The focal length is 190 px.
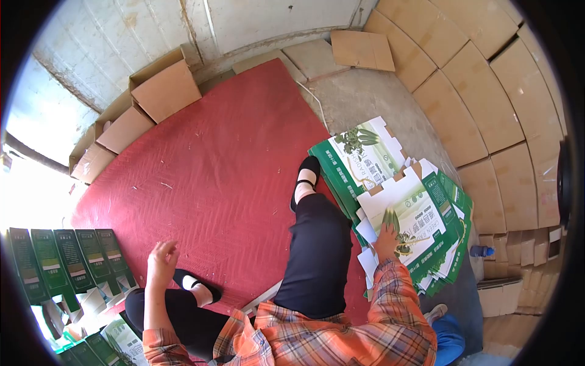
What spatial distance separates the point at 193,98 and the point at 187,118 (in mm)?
98

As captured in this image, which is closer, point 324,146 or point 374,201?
point 374,201

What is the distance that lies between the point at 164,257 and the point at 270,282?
0.477 meters

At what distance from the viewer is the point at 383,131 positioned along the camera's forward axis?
83.6 centimetres

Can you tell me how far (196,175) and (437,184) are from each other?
113.3 cm

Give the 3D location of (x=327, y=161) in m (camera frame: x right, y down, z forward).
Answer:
(0.169, -0.086, 0.771)

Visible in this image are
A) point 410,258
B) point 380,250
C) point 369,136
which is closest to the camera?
point 380,250

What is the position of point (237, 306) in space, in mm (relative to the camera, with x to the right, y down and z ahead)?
(-212, 527, 641)

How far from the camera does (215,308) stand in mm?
637

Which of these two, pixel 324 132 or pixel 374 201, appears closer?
pixel 374 201

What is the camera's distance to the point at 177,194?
0.715 meters

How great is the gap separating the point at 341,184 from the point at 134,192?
0.957 metres

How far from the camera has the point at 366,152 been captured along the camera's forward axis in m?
0.792

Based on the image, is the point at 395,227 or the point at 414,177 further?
the point at 414,177

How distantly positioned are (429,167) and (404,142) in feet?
0.672

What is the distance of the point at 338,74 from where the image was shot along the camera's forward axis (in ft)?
2.992

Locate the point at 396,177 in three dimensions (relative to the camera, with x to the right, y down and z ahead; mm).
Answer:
(489, -21, 738)

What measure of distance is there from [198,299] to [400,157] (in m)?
1.062

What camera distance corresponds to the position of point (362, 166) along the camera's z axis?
77.3 cm

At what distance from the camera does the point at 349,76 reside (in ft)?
3.002

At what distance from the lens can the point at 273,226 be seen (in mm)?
726

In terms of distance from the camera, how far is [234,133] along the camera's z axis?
0.782 metres

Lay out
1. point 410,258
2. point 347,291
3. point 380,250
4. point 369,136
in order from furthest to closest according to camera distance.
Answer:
point 369,136, point 347,291, point 410,258, point 380,250
